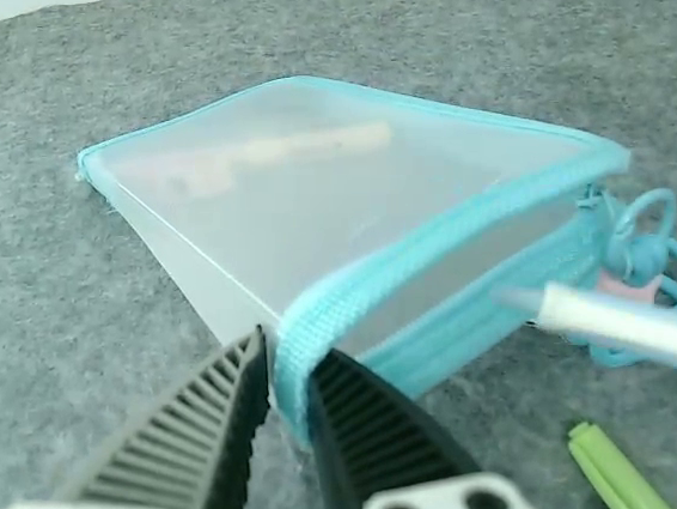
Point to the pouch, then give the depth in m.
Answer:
(341, 193), 0.218 m

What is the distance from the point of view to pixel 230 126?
257 mm

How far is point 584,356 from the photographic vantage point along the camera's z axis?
0.627 feet

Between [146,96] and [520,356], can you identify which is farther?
[146,96]

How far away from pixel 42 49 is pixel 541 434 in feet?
1.072

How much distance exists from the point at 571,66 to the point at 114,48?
244mm

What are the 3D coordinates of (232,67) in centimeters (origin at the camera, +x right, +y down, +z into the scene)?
(-5.7, -10.0, 28.9)

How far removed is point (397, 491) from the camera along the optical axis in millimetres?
80

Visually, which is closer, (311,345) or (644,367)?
(311,345)

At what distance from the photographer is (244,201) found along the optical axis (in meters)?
0.220

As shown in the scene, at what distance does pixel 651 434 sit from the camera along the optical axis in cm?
17.7

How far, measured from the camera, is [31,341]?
0.703 feet

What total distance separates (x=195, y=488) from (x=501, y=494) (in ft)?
0.147

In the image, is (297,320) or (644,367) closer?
(297,320)

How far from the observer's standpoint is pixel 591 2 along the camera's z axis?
0.283m

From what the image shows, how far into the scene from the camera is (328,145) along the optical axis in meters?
0.241

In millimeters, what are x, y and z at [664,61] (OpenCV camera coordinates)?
(151, -90, 254)

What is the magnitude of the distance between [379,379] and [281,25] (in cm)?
25.2
